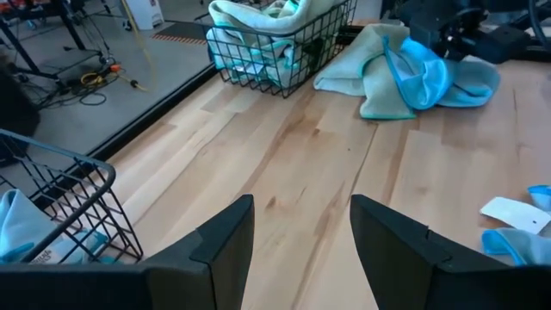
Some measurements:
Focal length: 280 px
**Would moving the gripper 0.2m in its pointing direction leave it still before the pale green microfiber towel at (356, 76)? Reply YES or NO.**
YES

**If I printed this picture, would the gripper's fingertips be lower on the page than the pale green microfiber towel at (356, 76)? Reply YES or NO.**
YES

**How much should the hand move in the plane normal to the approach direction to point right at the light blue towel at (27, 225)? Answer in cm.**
Left by 26.1cm / down by 10.3cm

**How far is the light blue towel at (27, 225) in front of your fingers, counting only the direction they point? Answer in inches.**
5.5in

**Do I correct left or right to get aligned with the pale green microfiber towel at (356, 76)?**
Right

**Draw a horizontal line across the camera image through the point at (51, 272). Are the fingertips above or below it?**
Above

